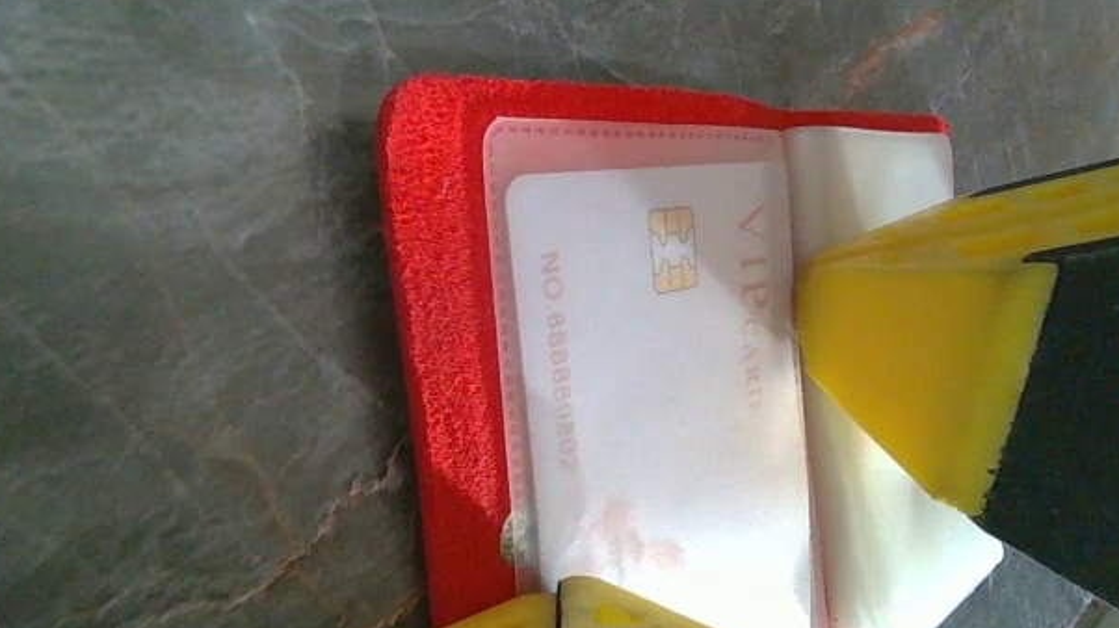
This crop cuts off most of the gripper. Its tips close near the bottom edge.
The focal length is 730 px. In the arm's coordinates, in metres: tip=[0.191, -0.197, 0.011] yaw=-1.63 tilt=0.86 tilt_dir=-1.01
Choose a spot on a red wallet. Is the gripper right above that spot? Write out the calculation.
Red wallet: at (441, 366)
Where the gripper would land: (545, 610)
Error right in the image: about -0.019 m
Error up in the image: about 0.033 m
Image right, in the arm's axes = (cos(yaw), sin(yaw)) = (cos(-1.63), sin(-1.63)) = (-0.059, -0.998)
Image up, in the arm's axes = (-sin(yaw), cos(yaw)) = (0.998, -0.059)
Move = error right * image right + error up * image up = -0.019 * (-0.059, -0.998) + 0.033 * (0.998, -0.059) = (0.034, 0.017) m
Goal = tip + move = (0.191, -0.197) + (0.034, 0.017) = (0.225, -0.180) m
Length of the move = sqrt(0.034^2 + 0.017^2) = 0.038 m
Lined up (within 0.02 m)? 0.038 >= 0.02, so no
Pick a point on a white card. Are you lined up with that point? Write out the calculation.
White card: at (645, 404)
Where the gripper would land: (545, 610)
Error right in the image: about 0.011 m
Error up in the image: about 0.027 m
Image right, in the arm's axes = (cos(yaw), sin(yaw)) = (cos(-1.63), sin(-1.63)) = (-0.059, -0.998)
Image up, in the arm's axes = (-sin(yaw), cos(yaw)) = (0.998, -0.059)
Move = error right * image right + error up * image up = 0.011 * (-0.059, -0.998) + 0.027 * (0.998, -0.059) = (0.026, -0.013) m
Goal = tip + move = (0.191, -0.197) + (0.026, -0.013) = (0.217, -0.210) m
Length of the move = sqrt(0.026^2 + (-0.013)^2) = 0.029 m
Lined up (within 0.02 m)? 0.029 >= 0.02, so no
